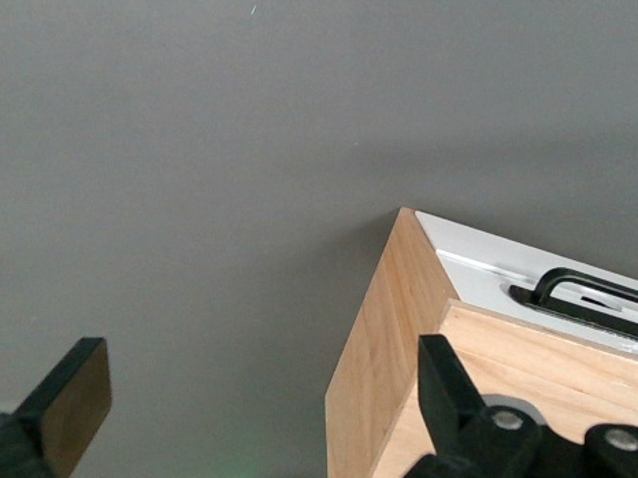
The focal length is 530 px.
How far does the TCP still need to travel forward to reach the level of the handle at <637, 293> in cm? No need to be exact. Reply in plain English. Moving straight along its axis, the tool tip reaches the level of the handle at <637, 293> after 25 cm.
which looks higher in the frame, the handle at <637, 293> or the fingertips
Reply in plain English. In the frame, the handle at <637, 293> appears higher than the fingertips.
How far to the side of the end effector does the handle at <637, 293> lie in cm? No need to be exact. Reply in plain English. Lining my fingers up with the handle at <637, 293> takes a sideways move of 28 cm right.
